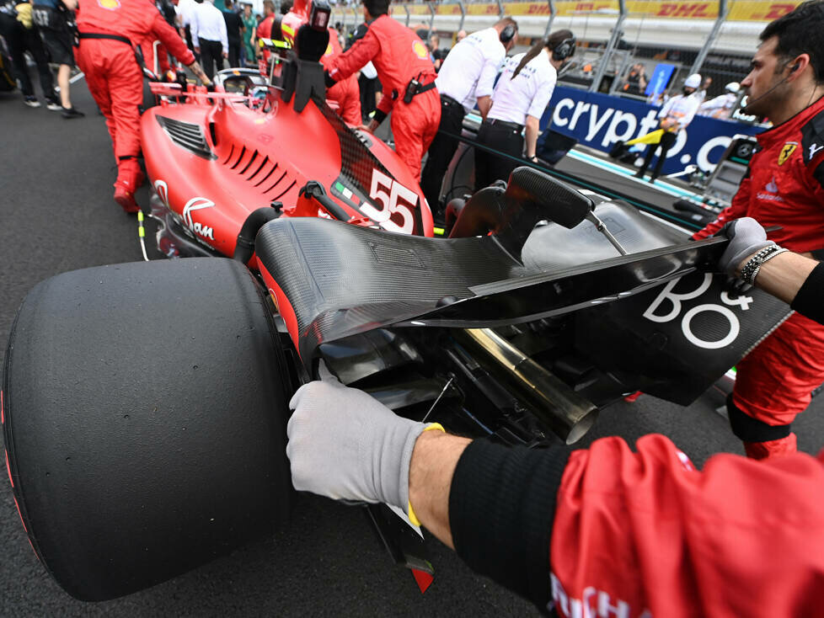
depth of the red bodywork located at 270,165 (cm)	219
depth of the spot at pixel 243,132 (cm)	232
depth of the spot at pixel 390,444 (cm)	90
depth of the spot at pixel 724,338 (cm)	113
depth of the spot at pixel 77,493 (cm)	91
